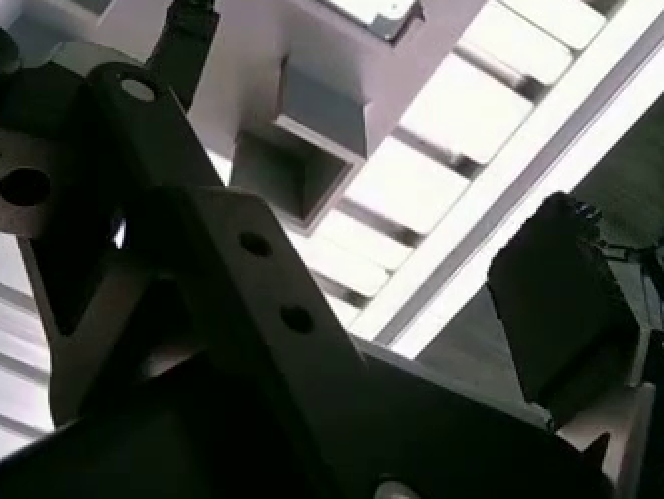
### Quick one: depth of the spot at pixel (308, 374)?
That's 7.3 cm.

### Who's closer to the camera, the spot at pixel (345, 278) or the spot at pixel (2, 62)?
Closer: the spot at pixel (2, 62)

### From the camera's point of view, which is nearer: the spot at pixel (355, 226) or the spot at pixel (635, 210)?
The spot at pixel (355, 226), I think.

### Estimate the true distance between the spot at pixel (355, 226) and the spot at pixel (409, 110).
Best guess: 5.7 cm.

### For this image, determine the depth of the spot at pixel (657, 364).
Close to 11.6 cm.

